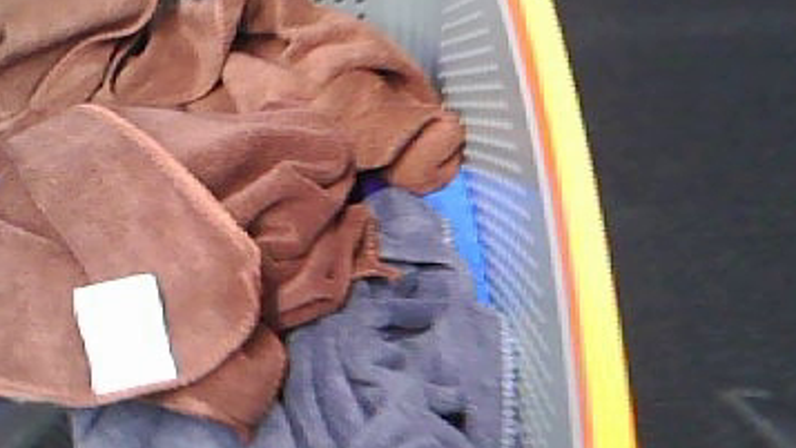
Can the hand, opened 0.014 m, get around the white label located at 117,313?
No.
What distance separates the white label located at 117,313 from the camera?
0.358 m.
